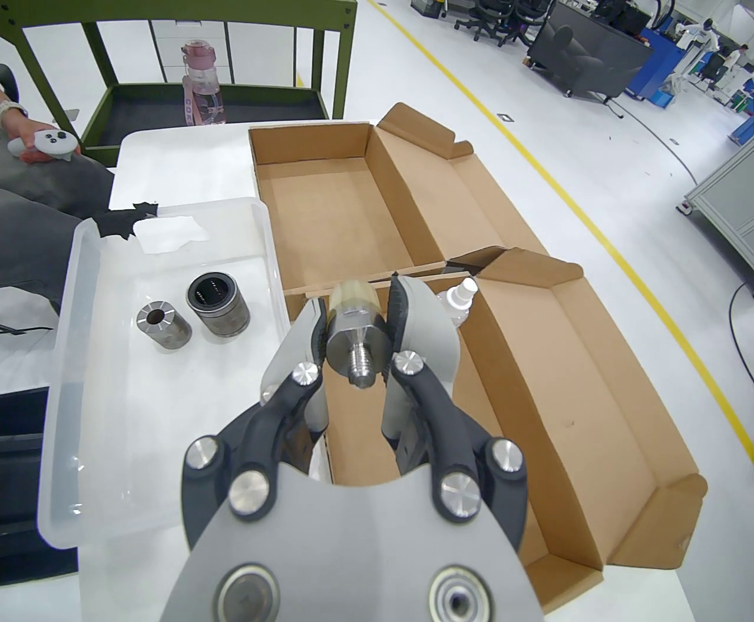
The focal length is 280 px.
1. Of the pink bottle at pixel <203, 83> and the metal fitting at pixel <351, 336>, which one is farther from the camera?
The pink bottle
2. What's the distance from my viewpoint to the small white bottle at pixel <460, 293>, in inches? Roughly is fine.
10 inches
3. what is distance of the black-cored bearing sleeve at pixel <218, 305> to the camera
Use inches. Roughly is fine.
11 inches
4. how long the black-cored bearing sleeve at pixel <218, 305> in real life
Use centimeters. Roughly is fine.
8 centimeters
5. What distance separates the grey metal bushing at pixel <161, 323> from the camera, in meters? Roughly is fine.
0.29 meters
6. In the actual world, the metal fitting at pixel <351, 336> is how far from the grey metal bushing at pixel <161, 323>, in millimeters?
279 millimeters
